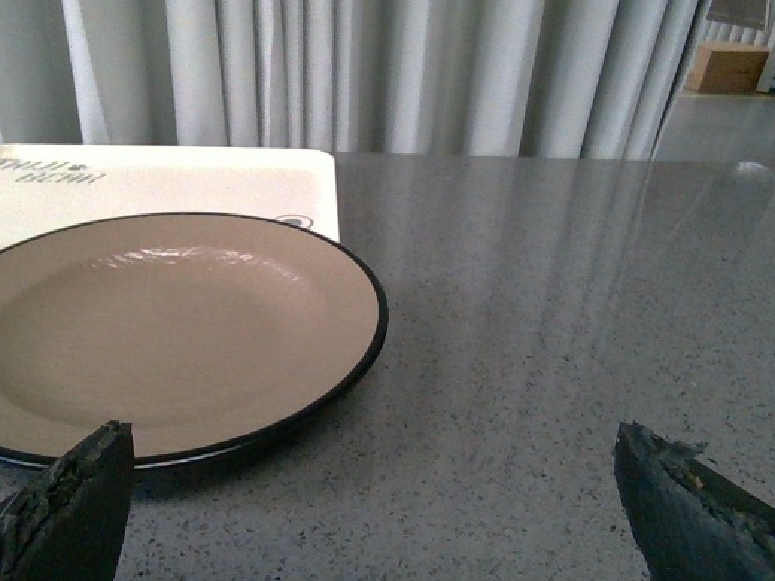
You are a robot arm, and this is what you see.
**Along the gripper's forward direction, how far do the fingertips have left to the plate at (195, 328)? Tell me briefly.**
About 8.2 inches along the axis.

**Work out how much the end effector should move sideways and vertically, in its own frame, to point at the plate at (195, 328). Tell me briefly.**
Move 3.0 inches left and 4.3 inches down.

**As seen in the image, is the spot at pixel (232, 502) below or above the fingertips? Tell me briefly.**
In the image, the spot at pixel (232, 502) is below the fingertips.

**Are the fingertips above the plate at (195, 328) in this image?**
No.

